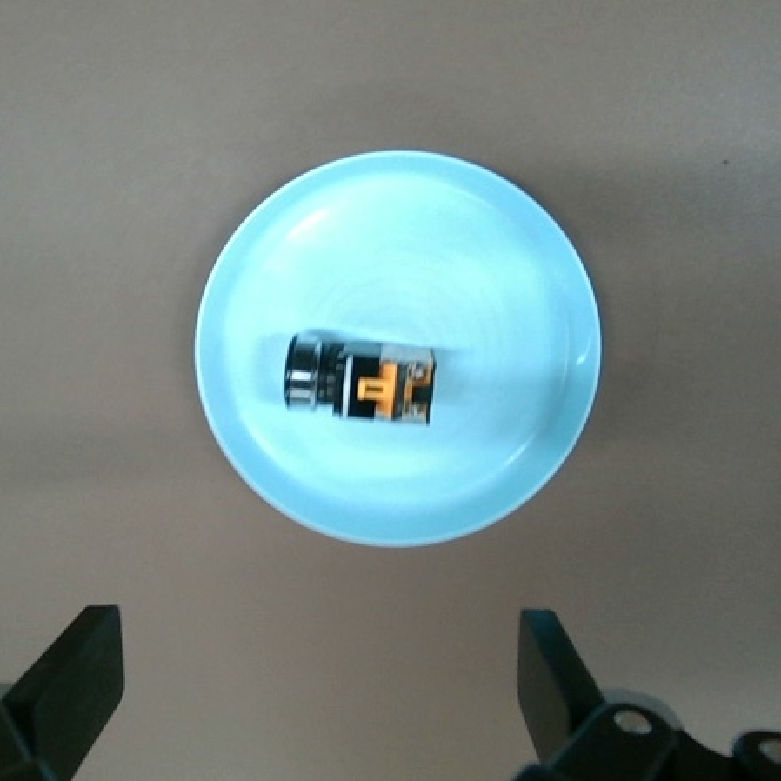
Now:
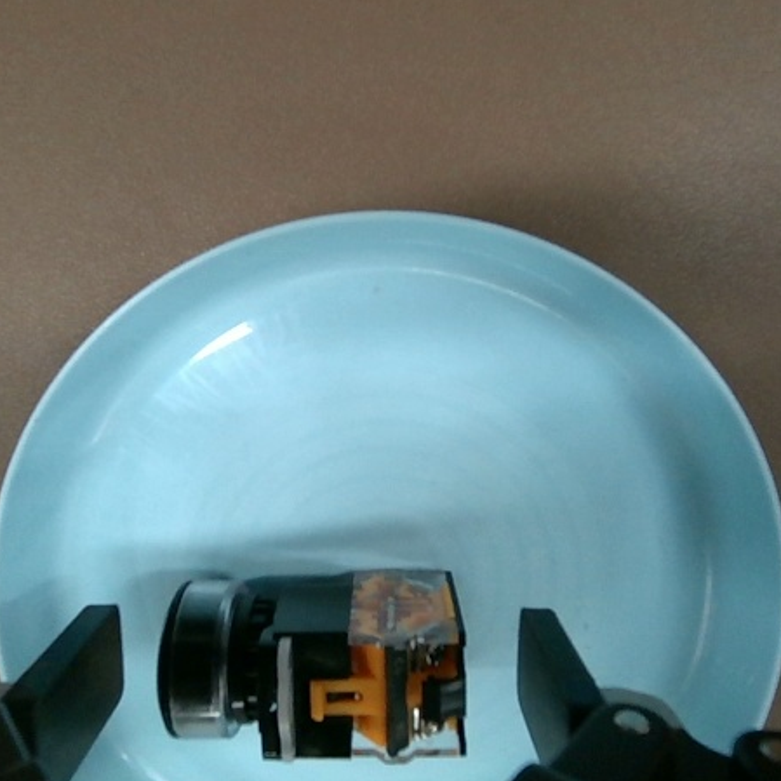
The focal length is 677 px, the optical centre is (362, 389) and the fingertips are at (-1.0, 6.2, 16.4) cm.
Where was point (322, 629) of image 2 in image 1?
[367, 355]
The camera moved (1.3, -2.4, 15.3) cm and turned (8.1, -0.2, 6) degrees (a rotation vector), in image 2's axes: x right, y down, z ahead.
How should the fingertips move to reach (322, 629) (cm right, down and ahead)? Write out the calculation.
Match in image 1: (367, 355)
Lens distortion: small
Corrected for the turn = (367, 355) rotated by (-8.1, 0.2, -6) degrees = (371, 450)
Parallax in y = 450 - 629 = -179 px
Pixels from centre = 450 - 389 = 61 px
Depth = (focal length * move down - pixels from centre * move ahead) / parallax = (677 * (-2.4) - 61 * 15.3) / (-179) = (-1624.8 - 933.3) / (-179) = -2558.1 / (-179) = 14.3 cm
Right of the camera = (x - centre x) * depth / focal length = (322 - 362) * 14.3 / 677 = -0.8 cm
Down from the camera = (y - centre y) * depth / focal length = (629 - 389) * 14.3 / 677 = 5.1 cm
Offset = (right, down, depth) - fingertips = (-0.8, 5.1, 14.3) - (-1.0, 6.2, 16.4) = (0.2, -1.1, -2.1) cm
Between the fingers? maybe
